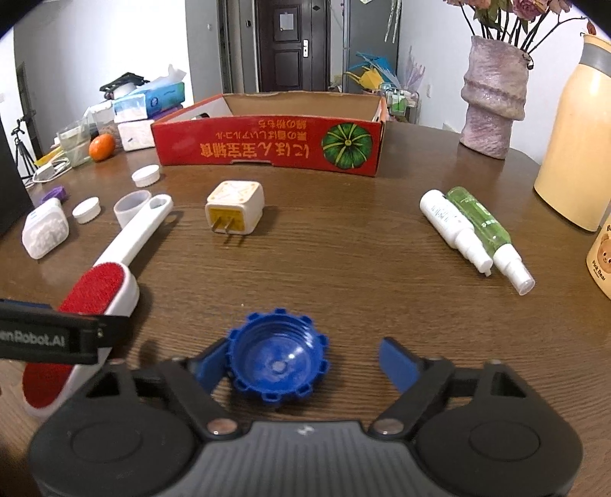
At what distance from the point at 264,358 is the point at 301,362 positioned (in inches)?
0.73

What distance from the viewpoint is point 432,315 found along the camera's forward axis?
7.25 inches

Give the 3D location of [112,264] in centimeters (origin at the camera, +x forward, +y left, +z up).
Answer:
(18.1, 14.9, 0.9)

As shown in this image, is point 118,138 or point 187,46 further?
point 187,46

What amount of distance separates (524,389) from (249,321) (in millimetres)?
121

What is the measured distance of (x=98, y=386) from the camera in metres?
0.07

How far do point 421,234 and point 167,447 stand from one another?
0.837ft

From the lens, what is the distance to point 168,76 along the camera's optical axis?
16.13 inches

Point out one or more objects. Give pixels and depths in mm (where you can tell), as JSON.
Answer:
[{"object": "brush", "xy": [99, 294], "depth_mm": 159}, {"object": "cream flask", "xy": [577, 138]}, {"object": "blue ridged cap", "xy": [278, 361], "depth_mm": 135}, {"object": "vase", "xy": [493, 96], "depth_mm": 355}]

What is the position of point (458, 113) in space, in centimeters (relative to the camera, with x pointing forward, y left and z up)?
(106.8, -73.7, 79.0)

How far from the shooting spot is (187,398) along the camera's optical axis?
0.07m

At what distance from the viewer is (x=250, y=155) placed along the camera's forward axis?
0.35m

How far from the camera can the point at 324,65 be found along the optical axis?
12.010 feet

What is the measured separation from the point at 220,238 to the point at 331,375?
15.8 centimetres

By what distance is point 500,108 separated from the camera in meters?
0.36

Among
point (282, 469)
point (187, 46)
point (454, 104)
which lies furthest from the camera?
point (187, 46)

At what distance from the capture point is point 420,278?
21.0 centimetres

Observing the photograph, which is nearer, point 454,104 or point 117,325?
point 117,325
